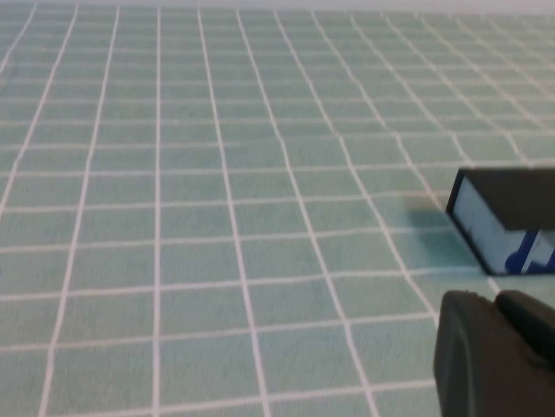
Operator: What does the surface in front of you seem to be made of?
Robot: It seems to be covered in small, pale green-grey tiles with light grout lines, though it could be a sheet printed to look like them.
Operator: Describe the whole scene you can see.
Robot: A pale green-grey surface with a grid of light lines fills most of the view and is largely bare. At the right edge sits a box with a dark top and a light blue and dark blue side, partly cut off by the frame. Below it, in the lower right corner, is a dark, blurry shape that looks like part of your gripper.
Operator: distance between the spot at pixel (469,279) and the case at (520,203) (inches)?
Robot: 2.1
Operator: How far away does the spot at pixel (508,259) sit from the point where this was shot (inches)?
Robot: 12.8
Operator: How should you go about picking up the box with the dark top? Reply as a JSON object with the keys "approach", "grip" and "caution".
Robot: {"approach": "Move to the right so the whole box comes into view before reaching for it", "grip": "Close the fingers on two opposite sides if the box is narrow enough to fit between them", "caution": "Squeeze gently at first, since its weight and stiffness are unknown"}
